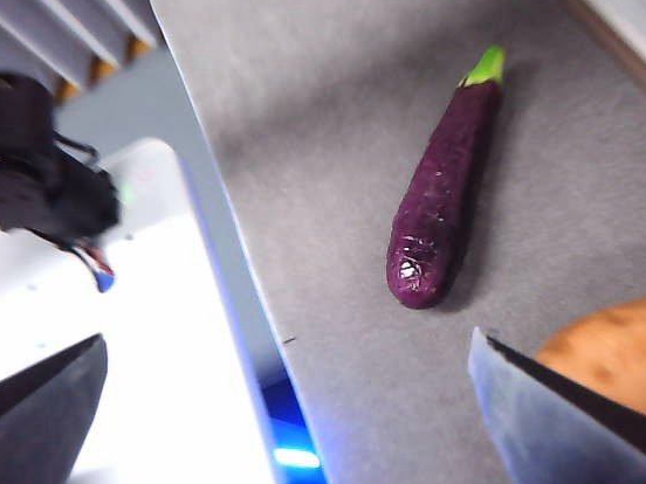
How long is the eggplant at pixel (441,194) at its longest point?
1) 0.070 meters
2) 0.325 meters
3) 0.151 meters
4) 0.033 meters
3)
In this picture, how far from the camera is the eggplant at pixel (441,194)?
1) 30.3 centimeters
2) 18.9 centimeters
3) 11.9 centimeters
1)
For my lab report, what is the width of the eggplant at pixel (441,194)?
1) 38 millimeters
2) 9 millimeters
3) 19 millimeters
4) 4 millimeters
1)
